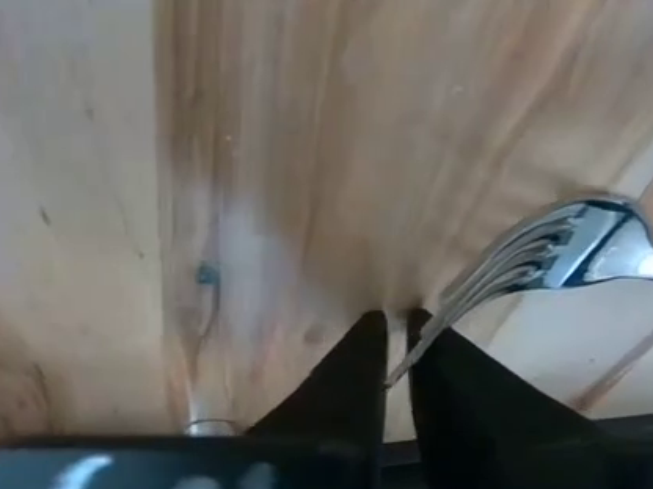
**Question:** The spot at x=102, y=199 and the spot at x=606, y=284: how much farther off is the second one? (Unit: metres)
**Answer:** About 0.036 meters.

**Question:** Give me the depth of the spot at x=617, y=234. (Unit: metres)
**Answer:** About 0.094 meters.

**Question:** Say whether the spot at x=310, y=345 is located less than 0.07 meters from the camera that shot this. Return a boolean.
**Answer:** False

